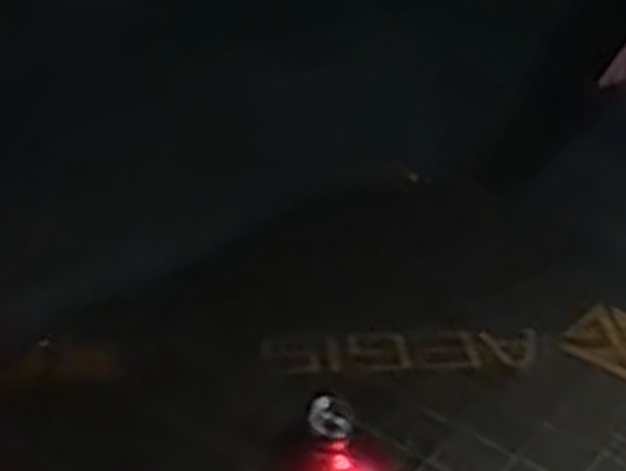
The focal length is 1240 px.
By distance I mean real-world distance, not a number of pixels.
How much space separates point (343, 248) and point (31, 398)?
1.177ft

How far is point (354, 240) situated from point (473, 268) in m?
0.138

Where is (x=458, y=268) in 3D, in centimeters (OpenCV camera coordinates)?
(15.4, 3.5, 131.0)

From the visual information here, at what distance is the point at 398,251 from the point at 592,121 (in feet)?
3.970

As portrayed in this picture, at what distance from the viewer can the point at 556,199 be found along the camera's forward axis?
96.49 inches

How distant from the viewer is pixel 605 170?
2478mm

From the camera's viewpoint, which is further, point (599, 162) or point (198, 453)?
point (599, 162)

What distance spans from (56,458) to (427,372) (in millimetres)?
340

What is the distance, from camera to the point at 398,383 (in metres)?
1.089

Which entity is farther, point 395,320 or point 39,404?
point 395,320

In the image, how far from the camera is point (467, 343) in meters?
1.142

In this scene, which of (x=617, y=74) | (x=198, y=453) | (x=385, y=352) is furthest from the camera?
(x=617, y=74)

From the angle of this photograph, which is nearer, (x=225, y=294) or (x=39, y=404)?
(x=39, y=404)

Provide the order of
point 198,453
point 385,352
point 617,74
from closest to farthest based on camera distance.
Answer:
point 198,453 < point 385,352 < point 617,74

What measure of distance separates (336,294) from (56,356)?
28.4 centimetres

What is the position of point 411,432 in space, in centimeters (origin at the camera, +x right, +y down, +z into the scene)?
(8.3, 16.7, 104.0)

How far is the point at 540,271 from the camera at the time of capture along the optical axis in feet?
4.415

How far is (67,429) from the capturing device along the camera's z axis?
3.621 feet

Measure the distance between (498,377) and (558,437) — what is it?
87 mm

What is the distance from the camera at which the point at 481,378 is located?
110.6 cm

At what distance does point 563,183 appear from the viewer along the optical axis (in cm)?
243.9

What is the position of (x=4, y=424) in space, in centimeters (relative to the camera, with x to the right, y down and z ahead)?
(-26.5, 16.2, 104.7)

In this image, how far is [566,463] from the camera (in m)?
1.022
